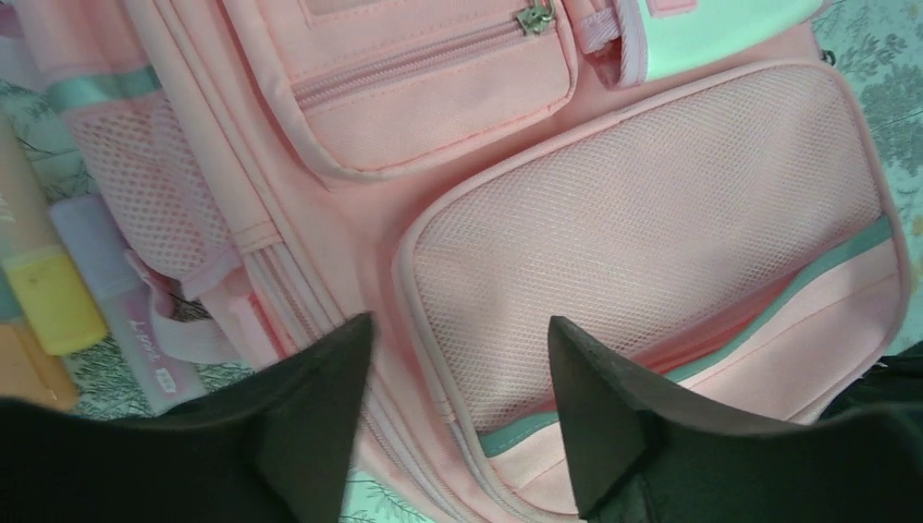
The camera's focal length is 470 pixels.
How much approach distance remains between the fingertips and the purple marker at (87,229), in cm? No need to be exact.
~7cm
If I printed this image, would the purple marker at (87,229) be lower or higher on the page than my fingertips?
higher
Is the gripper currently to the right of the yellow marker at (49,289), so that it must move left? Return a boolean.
true
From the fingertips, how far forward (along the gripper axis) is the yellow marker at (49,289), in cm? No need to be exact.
~4cm
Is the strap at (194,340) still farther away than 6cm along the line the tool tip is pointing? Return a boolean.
false
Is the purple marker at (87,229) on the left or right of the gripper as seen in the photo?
left
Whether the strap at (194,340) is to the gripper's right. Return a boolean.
false
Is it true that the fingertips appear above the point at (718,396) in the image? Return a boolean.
true
